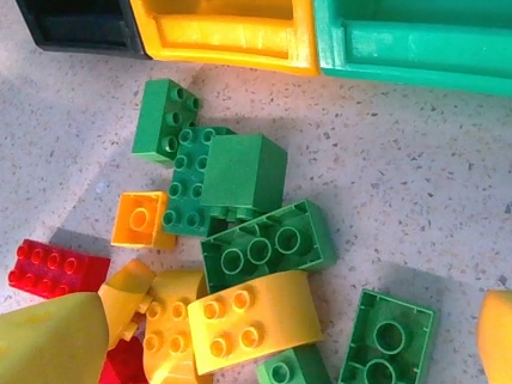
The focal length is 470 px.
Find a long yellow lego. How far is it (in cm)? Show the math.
Pixel: (264, 316)
Opposite edges: (191, 337), (313, 301)
Apparent span = √((313 − 191)² + (337 − 301)²) = 127 px
Real span ≈ 5.9 cm
Distance = focal length × real span / apparent span = 470 × 5.9 / 127 = 21.8 cm
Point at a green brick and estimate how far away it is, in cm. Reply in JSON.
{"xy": [294, 379], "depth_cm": 19.8}
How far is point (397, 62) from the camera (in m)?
0.217
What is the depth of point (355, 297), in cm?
22.6
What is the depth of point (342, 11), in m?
0.222
